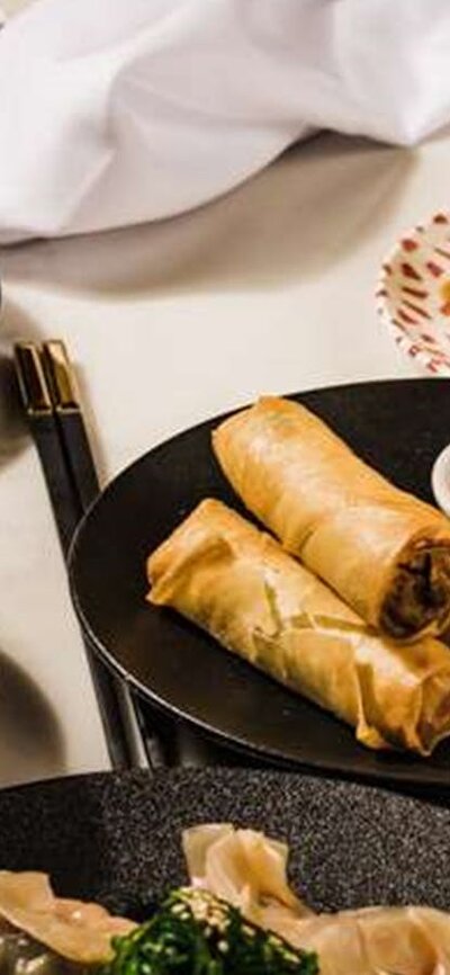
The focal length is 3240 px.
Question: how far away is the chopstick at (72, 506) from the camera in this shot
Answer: 98.6 centimetres

